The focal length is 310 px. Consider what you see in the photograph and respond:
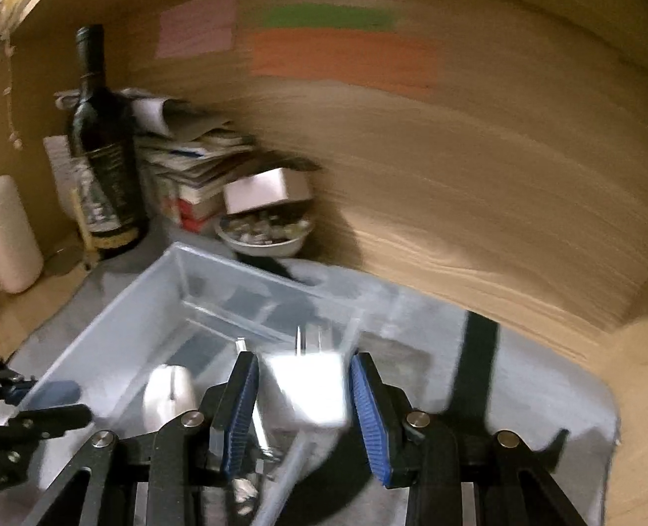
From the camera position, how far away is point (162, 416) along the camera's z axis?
149 millimetres

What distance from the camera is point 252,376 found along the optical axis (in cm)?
9.9

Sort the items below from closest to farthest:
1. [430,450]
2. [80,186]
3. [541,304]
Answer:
[430,450]
[80,186]
[541,304]

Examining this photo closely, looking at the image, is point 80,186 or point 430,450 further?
point 80,186

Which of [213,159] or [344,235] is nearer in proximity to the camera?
[213,159]

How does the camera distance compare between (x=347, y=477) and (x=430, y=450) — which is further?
(x=347, y=477)

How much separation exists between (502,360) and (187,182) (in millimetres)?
368

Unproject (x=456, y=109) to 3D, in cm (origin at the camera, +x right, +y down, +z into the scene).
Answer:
(12.7, -14.8, 24.6)

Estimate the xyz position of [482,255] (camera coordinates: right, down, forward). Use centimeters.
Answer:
(17.6, -1.1, 30.8)

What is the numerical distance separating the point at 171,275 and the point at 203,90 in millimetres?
270

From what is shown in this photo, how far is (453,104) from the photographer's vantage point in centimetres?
24.4

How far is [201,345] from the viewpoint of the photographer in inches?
9.56

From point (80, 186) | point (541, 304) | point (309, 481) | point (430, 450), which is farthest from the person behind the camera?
point (541, 304)

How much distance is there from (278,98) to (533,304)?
38.1 cm

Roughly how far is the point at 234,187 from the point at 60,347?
249mm

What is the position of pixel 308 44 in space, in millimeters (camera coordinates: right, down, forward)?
(-12, -235, 265)

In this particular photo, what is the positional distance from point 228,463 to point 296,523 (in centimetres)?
14.1

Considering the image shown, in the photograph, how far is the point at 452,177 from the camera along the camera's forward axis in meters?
0.28

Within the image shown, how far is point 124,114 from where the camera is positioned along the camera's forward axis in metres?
0.23

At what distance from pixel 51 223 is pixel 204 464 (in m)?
0.47

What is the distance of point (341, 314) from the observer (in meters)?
0.20

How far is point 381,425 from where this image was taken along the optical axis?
7.4cm

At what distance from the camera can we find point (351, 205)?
350 mm
